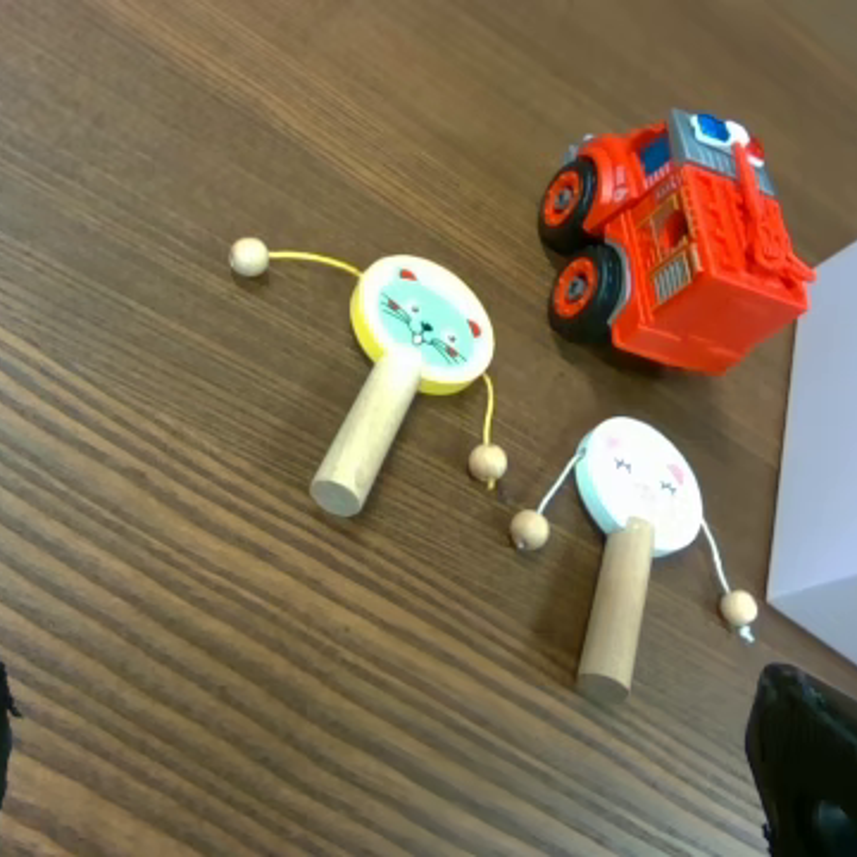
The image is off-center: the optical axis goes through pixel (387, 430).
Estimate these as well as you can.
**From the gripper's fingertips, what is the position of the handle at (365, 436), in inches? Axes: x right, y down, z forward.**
(-0.2, -1.2, 4.6)

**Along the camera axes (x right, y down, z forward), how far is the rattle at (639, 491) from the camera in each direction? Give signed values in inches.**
(3.4, 0.8, 10.2)

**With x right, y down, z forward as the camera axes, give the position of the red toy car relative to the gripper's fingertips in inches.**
(3.7, -3.2, 5.8)

